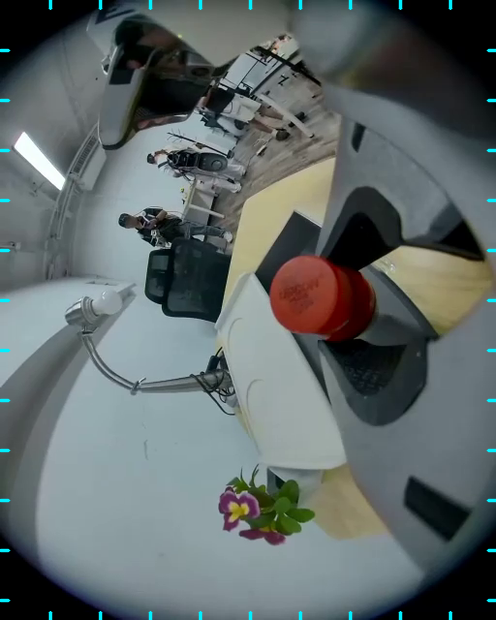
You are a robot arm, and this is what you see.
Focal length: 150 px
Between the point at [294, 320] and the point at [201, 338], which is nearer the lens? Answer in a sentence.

The point at [294, 320] is the nearer one.

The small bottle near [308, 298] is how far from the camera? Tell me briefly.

Estimated at 0.063 metres.

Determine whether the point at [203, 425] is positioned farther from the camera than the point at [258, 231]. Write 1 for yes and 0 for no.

1

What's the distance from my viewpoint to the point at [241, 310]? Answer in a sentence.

It's 0.240 metres away.

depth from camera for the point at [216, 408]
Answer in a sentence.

It's roughly 0.574 metres from the lens.

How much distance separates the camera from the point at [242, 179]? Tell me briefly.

Maybe 2.082 metres.

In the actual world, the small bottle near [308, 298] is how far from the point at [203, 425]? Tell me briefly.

Estimated: 0.647 metres.

